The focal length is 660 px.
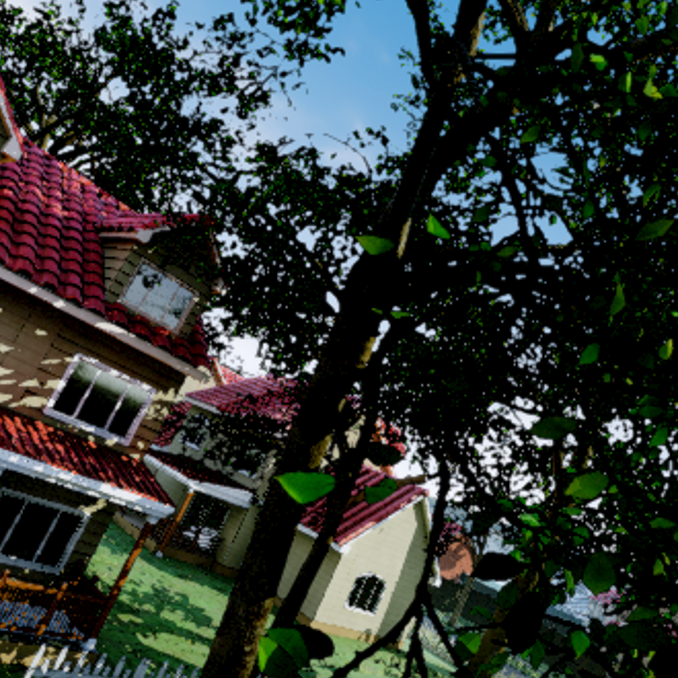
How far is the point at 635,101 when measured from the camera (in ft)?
14.4

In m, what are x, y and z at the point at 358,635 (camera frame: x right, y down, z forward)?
(0.91, 12.16, 26.49)

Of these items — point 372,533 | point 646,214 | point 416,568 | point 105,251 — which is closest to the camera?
point 646,214

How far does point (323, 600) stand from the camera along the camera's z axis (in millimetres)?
24959

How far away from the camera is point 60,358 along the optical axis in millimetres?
13959

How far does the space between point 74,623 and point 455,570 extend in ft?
189

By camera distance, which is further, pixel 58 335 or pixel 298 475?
pixel 58 335

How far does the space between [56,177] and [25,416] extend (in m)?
6.03

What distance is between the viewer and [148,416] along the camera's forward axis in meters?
15.3

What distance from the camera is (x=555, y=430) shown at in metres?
2.67

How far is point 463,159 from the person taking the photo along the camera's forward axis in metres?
6.39

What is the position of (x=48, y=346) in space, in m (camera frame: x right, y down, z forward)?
(-5.78, 0.18, 13.78)

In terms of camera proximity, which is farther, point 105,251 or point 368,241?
point 105,251

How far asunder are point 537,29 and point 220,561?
77.8 feet

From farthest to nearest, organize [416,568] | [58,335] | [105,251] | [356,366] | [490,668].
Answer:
[416,568]
[105,251]
[58,335]
[356,366]
[490,668]

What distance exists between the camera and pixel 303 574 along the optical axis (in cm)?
1617

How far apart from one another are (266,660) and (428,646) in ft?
112

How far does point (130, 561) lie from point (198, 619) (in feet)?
24.6

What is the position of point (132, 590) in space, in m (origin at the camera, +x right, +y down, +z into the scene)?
(-6.04, 7.54, 19.93)

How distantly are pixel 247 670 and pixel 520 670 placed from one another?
3646 centimetres

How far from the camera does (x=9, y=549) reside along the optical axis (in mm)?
13840

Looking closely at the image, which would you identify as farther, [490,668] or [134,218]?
[134,218]

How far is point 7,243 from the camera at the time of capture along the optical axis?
13006mm
